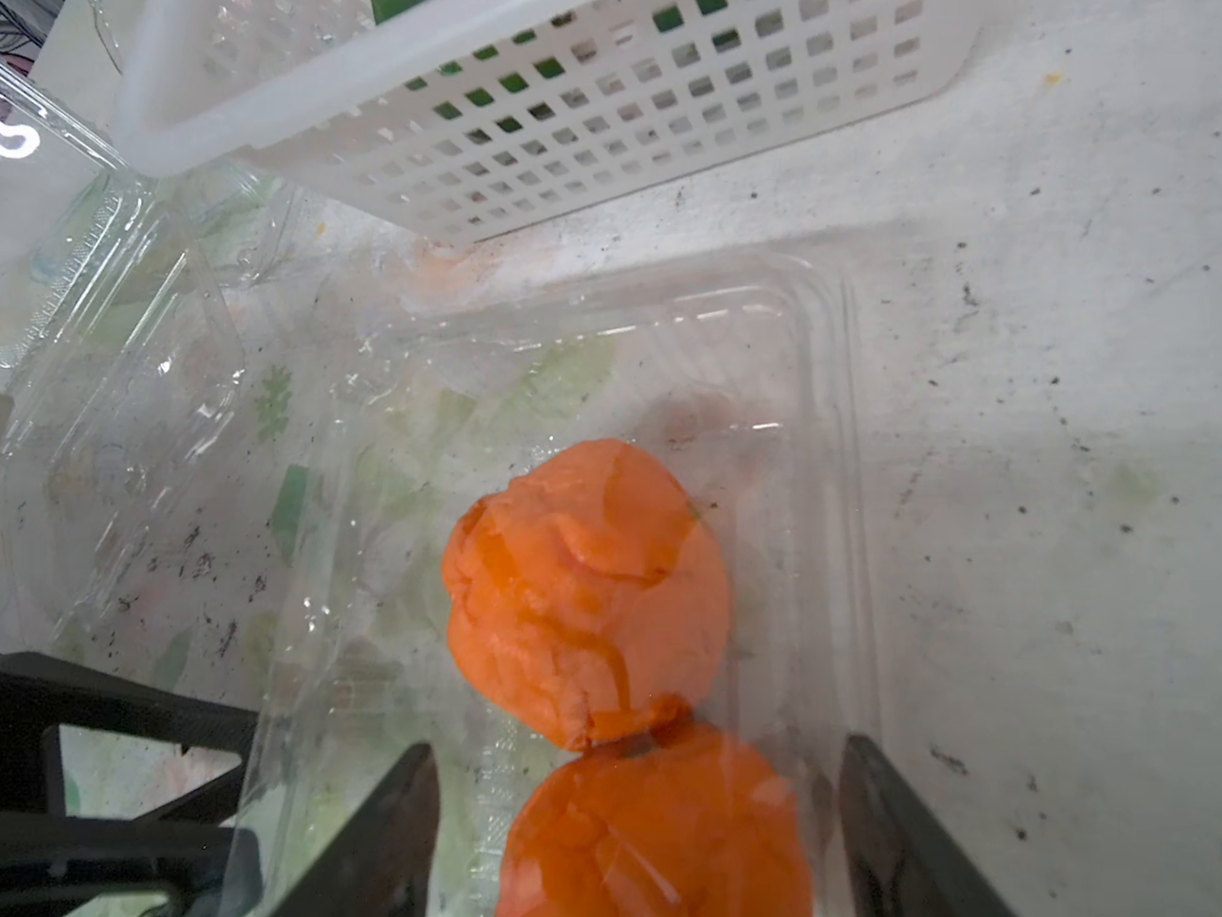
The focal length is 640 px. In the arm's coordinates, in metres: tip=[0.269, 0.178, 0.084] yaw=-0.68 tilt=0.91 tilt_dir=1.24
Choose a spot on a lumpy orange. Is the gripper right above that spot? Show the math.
Lumpy orange: pixel (653, 851)
Going straight down, the gripper lands at: (712, 744)
Offset right in the image ≈ -0.006 m
Offset up in the image ≈ -0.015 m
Image right, in the arm's axes = (cos(yaw), sin(yaw)) = (cos(-0.68), sin(-0.68)) = (0.778, -0.629)
Image up, in the arm's axes = (-sin(yaw), cos(yaw)) = (0.629, 0.778)
Move = offset right × image right + offset up × image up = -0.006 × (0.778, -0.629) + (-0.015) × (0.629, 0.778) = (-0.014, -0.008) m
Target = tip + move = (0.269, 0.178) + (-0.014, -0.008) = (0.255, 0.170) m
Length of the move = √((-0.014)² + (-0.008)²) = 0.016 m
Lined up (within 0.02 m)? 0.016 < 0.02, so yes
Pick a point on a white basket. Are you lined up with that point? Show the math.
White basket: pixel (766, 4)
Going straight down, the gripper lands at: (712, 744)
Offset right in the image ≈ 0.028 m
Offset up in the image ≈ 0.145 m
Image right, in the arm's axes = (cos(yaw), sin(yaw)) = (cos(-0.68), sin(-0.68)) = (0.778, -0.629)
Image up, in the arm's axes = (-sin(yaw), cos(yaw)) = (0.629, 0.778)
Move = offset right × image right + offset up × image up = 0.028 × (0.778, -0.629) + 0.145 × (0.629, 0.778) = (0.113, 0.095) m
Target = tip + move = (0.269, 0.178) + (0.113, 0.095) = (0.382, 0.273) m
Length of the move = √(0.113² + 0.095²) = 0.148 m
Lined up (within 0.02 m)? 0.148 ≥ 0.02, so no
